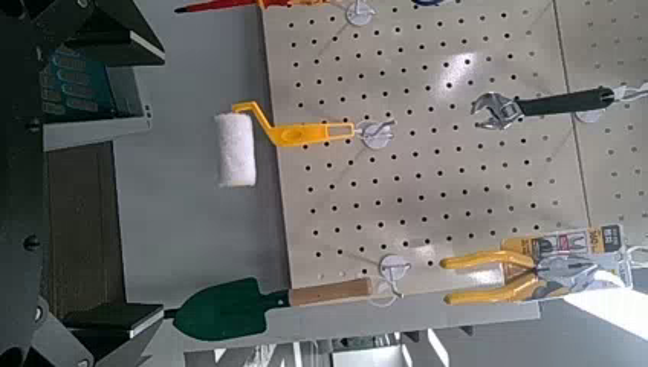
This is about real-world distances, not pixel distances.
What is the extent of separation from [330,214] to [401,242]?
3.90 inches

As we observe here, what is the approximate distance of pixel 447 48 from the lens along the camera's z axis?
0.45 metres

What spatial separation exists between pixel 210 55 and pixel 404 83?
0.29m

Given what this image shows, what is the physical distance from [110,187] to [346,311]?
15.57 inches

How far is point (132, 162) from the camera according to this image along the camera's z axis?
1.624ft

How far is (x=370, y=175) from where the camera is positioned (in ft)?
1.45

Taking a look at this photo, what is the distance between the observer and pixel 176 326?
0.35 meters

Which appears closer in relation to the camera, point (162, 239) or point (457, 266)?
point (457, 266)

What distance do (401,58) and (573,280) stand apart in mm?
332

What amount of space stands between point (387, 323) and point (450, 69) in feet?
1.18

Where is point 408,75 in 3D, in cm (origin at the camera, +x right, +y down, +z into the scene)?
(11.2, -14.9, 44.6)

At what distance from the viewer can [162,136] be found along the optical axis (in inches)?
19.46

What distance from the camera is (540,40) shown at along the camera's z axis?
44.1 centimetres

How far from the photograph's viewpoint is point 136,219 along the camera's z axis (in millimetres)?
491

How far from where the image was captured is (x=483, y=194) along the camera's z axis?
1.423ft

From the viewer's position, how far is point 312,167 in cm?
44.5

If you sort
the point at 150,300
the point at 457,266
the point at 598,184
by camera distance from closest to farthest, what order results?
the point at 457,266, the point at 598,184, the point at 150,300

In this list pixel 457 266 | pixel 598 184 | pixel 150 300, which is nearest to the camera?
pixel 457 266

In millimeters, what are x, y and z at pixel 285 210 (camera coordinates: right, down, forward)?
(-54, 33, 444)

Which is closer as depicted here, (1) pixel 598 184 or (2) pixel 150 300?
(1) pixel 598 184

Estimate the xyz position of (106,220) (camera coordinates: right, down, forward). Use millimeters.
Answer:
(-327, 53, 489)

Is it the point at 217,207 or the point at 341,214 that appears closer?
the point at 341,214

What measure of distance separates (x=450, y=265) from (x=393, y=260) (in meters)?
0.10
